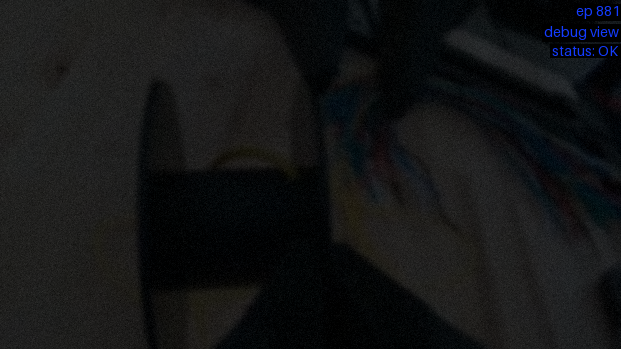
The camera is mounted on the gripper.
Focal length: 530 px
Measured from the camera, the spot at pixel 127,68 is thirty-nine centimetres away.
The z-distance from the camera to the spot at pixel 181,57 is forty-three centimetres.
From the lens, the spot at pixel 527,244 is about forty-six centimetres away.
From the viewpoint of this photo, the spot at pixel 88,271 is twenty-seven centimetres away.
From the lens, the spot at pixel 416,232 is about forty-one centimetres away.
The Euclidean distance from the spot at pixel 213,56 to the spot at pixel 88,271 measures twenty-four centimetres.
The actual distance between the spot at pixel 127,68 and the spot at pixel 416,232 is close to twenty-five centimetres.
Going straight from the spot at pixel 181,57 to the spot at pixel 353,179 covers seventeen centimetres.
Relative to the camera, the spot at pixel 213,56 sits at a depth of forty-five centimetres.
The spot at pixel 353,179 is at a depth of forty-two centimetres.
